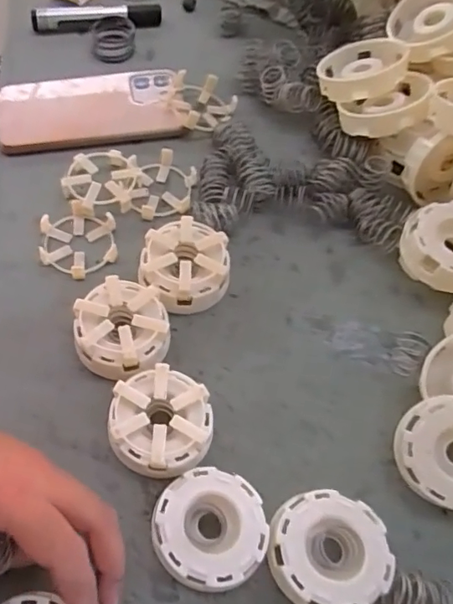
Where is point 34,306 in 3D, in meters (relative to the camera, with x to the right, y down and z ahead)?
(-0.145, 0.005, 0.365)

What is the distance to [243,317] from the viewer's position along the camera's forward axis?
0.388 metres

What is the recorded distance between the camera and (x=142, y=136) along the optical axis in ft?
1.508

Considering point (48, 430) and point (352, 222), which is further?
point (352, 222)

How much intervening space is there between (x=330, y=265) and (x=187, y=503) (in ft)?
0.704

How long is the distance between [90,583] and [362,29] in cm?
48.3

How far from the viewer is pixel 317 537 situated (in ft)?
0.965

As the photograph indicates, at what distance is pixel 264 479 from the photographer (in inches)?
12.79

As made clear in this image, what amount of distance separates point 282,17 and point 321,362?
377mm

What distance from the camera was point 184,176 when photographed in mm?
441

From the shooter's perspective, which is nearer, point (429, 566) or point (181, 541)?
point (181, 541)

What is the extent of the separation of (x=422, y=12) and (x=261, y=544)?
1.426ft

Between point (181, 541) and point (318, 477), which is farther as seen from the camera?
point (318, 477)

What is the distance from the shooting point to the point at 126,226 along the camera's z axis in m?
0.413

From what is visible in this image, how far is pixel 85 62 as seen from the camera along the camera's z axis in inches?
20.17

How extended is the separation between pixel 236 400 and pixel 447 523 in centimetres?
14.5

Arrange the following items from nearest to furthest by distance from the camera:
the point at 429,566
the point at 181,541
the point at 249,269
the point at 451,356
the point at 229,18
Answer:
the point at 181,541 → the point at 429,566 → the point at 451,356 → the point at 249,269 → the point at 229,18

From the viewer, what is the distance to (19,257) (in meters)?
0.386

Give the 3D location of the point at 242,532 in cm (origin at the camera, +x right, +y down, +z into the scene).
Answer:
(0.7, 13.4, 28.9)

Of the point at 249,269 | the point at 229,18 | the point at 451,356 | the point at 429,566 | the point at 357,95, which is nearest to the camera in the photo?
the point at 429,566

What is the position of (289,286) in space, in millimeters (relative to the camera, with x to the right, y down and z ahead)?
(43, -8, 405)

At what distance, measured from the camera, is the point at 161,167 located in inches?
17.49

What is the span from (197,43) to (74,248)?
0.273m
